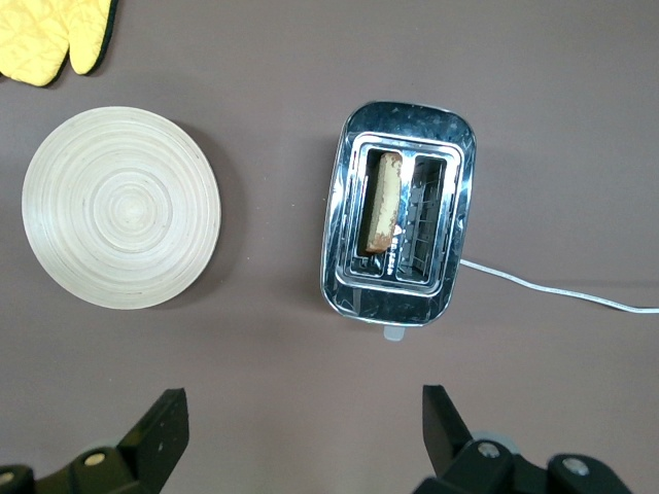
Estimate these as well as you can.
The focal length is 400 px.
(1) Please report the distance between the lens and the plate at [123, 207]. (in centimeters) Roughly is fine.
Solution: 62 centimeters
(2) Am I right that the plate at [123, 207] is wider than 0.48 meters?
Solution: no
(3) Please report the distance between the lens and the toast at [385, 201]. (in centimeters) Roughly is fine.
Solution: 40 centimeters
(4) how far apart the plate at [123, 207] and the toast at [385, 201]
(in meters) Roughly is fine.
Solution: 0.44 meters
